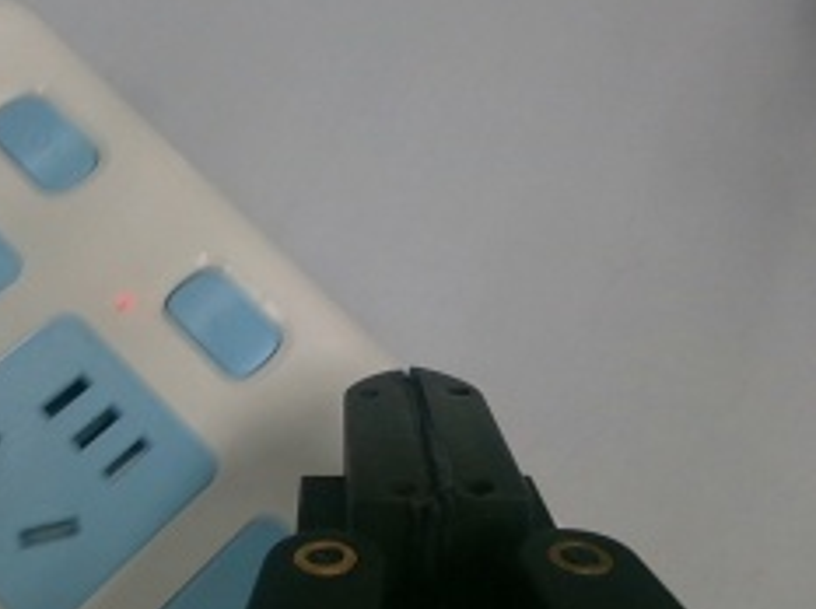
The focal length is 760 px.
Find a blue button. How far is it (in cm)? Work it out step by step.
Position in the image: (29, 131)
Edges: (6, 106), (81, 180)
Apparent size = √((81 - 6)² + (180 - 106)²) = 105 px
Actual size ≈ 1.7 cm
Depth = focal length × actual size / apparent size = 760 × 1.7 / 105 = 12.3 cm
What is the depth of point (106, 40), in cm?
16.5
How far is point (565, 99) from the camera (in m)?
0.189
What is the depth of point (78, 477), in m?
0.106
